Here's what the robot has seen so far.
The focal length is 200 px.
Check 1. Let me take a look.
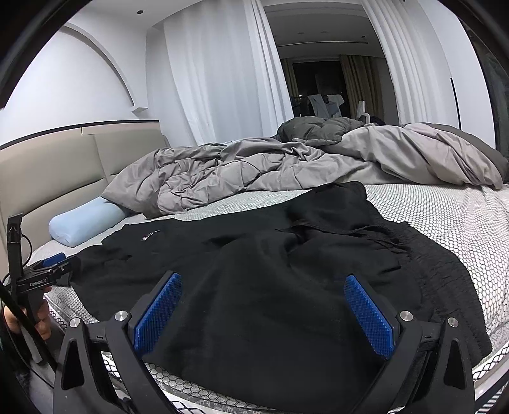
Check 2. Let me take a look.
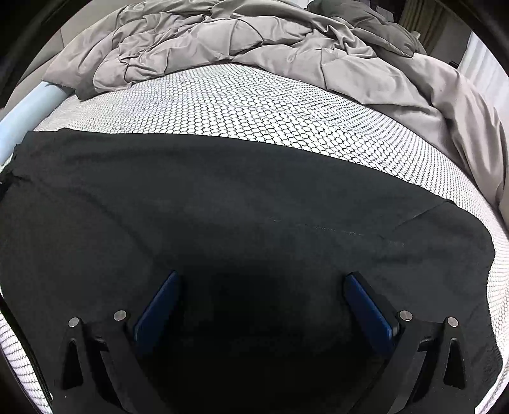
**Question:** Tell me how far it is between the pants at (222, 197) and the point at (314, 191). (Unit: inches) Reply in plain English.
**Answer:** Just about 2.9 in.

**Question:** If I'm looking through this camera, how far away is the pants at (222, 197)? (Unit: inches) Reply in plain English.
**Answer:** That's 5.8 in.

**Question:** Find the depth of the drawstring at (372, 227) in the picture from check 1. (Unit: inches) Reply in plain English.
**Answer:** Looks like 10.2 in.

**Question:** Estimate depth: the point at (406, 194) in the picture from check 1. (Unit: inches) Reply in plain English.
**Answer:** It's 18.5 in away.

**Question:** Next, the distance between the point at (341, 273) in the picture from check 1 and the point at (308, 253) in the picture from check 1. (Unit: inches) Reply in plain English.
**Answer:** 2.2 in or so.

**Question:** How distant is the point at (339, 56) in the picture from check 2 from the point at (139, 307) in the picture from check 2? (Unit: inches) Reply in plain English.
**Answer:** Around 20.4 in.

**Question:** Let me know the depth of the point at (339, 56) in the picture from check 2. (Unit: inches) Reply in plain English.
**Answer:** Roughly 12.0 in.

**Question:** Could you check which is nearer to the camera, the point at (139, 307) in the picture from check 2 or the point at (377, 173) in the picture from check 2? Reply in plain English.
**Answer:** The closer one is the point at (139, 307) in the picture from check 2.

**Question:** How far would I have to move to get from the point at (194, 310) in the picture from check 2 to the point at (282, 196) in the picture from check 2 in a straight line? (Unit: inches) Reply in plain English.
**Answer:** Best guess: 4.1 in.

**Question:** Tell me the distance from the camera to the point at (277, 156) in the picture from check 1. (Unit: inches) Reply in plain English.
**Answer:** Close to 33.6 in.

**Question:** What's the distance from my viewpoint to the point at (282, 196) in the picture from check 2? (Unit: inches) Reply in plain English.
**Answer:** I'd say 6.0 in.

